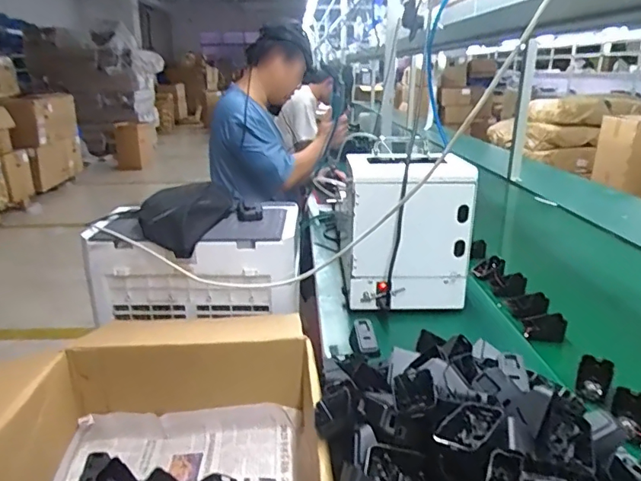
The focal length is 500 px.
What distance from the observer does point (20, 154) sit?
218.0 centimetres

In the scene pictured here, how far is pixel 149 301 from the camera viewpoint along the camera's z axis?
98.5 centimetres

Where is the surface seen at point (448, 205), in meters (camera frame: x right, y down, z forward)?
(0.230, -0.064, 0.906)

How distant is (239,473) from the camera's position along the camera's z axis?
0.719m

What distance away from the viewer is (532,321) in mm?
914

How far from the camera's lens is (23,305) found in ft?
6.565

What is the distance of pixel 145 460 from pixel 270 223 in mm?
525

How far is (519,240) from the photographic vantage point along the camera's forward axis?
2134 mm

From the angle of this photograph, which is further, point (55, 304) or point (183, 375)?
point (55, 304)

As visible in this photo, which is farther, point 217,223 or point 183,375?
point 217,223

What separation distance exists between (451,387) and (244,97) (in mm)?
1226

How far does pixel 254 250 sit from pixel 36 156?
5.941 feet

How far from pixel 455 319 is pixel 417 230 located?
0.199 metres

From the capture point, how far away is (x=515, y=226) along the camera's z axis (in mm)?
2150

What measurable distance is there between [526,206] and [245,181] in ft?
4.016

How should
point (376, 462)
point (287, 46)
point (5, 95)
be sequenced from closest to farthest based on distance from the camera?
point (376, 462) → point (287, 46) → point (5, 95)

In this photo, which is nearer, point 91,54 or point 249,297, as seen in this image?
point 249,297

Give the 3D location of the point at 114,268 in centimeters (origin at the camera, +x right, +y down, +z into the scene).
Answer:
(-38.9, 5.2, 93.3)

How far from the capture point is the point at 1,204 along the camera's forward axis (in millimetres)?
2160

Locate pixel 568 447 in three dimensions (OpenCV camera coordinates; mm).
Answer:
(255, 213, 523)

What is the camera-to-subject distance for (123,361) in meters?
0.728

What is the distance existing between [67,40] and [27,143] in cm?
50.0

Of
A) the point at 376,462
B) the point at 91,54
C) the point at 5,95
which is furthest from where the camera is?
the point at 91,54
